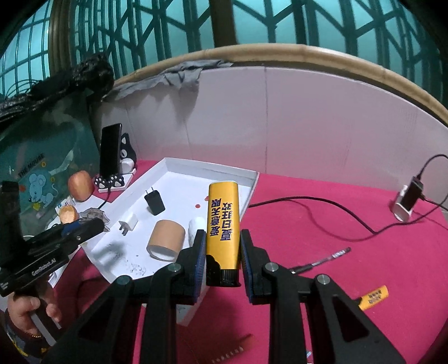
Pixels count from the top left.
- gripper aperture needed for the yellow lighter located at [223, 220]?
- about 2 cm
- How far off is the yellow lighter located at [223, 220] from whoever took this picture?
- about 12 cm
